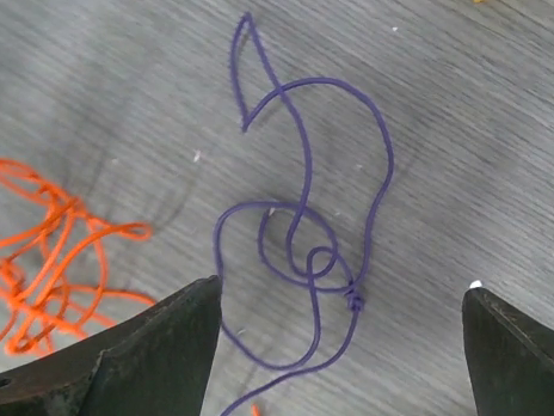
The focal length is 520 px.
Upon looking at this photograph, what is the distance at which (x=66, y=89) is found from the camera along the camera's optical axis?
0.21 m

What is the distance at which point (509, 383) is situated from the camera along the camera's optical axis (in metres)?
0.10

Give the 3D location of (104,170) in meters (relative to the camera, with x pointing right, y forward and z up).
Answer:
(-0.066, 0.213, 0.014)

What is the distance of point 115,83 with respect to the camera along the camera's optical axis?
207mm

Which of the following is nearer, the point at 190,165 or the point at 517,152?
the point at 517,152

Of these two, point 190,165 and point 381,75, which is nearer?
point 381,75

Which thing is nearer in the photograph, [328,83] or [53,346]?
[328,83]

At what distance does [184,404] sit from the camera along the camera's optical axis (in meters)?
0.12

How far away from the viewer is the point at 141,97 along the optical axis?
20.5 centimetres

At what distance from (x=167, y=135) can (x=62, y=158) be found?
4.5cm

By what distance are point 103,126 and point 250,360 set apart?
0.11 meters

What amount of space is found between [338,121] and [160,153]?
0.07 meters

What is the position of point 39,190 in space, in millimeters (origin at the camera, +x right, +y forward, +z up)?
(-93, 219, 6)

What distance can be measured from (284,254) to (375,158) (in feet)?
0.16

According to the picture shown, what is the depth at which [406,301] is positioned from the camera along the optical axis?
0.19 m

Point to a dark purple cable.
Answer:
(312, 249)

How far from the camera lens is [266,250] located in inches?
7.87

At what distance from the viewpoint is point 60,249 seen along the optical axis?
220 millimetres
